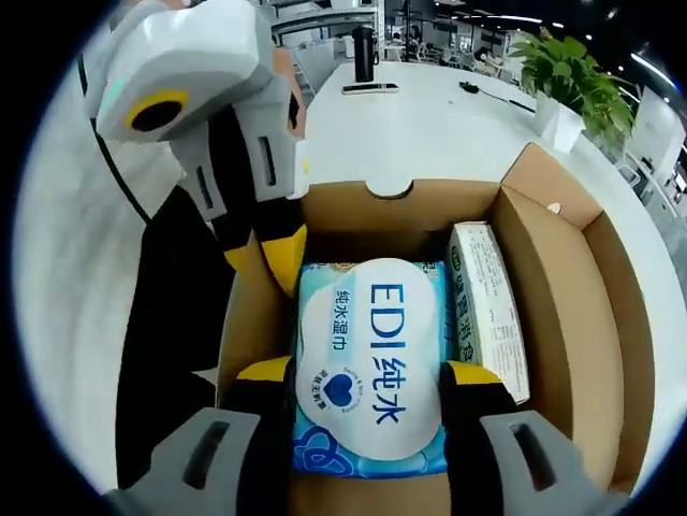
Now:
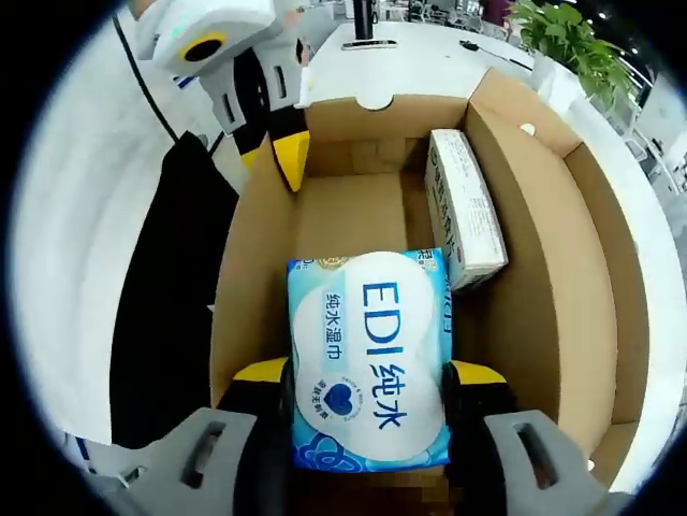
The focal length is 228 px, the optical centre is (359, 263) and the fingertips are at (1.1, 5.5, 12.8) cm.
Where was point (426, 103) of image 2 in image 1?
[450, 190]
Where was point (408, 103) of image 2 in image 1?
[429, 190]
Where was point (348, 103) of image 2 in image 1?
[355, 188]
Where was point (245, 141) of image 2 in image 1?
[226, 235]
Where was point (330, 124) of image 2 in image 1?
[330, 213]
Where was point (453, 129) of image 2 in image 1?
[479, 221]
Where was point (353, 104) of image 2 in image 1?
[362, 190]
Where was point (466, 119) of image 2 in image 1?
[495, 209]
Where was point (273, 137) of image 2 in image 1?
[261, 237]
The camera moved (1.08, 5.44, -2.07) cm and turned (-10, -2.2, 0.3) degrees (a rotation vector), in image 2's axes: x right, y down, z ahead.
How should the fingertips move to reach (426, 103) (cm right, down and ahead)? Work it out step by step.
Same point in image 1: (450, 190)
Lens distortion: too large to triangulate
Depth ≈ 13.4 cm
Right of the camera ≈ 5.1 cm
Down from the camera ≈ -12.0 cm
From the fingertips = (right, down, depth) − fingertips = (5.1, -12.0, 13.4) − (1.1, 5.5, 12.8) = (4.0, -17.5, 0.6) cm
Between the fingers? no
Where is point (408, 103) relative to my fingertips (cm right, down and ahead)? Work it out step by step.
Same point in image 1: (429, 190)
Lens distortion: too large to triangulate
Depth ≈ 13.6 cm
Right of the camera ≈ 3.7 cm
Down from the camera ≈ -11.9 cm
From the fingertips = (right, down, depth) − fingertips = (3.7, -11.9, 13.6) − (1.1, 5.5, 12.8) = (2.6, -17.4, 0.8) cm
Between the fingers? no
